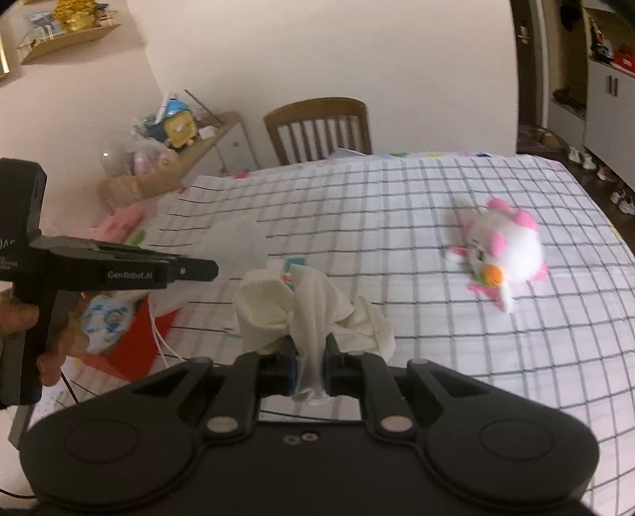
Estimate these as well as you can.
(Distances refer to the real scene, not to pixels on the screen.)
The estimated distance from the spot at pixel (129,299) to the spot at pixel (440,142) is 132.9 centimeters.
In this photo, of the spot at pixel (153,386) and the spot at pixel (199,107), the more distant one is the spot at pixel (199,107).
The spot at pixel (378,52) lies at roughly 92.9 centimeters from the camera.
